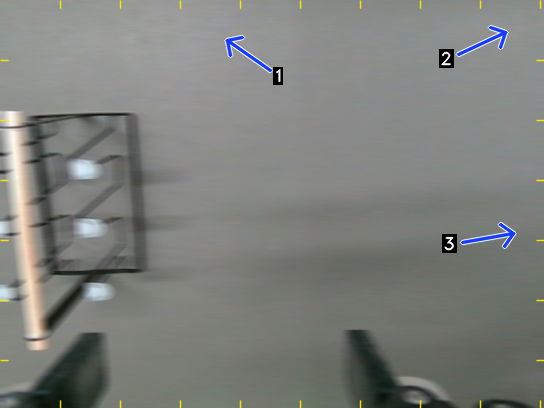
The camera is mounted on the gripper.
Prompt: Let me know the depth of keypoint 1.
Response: Close to 52.9 cm.

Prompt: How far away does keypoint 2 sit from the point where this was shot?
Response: Around 54.6 cm.

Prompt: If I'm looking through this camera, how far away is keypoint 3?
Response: The depth is 61.4 cm.

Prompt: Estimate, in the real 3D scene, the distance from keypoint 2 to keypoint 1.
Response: approx 36.1 cm

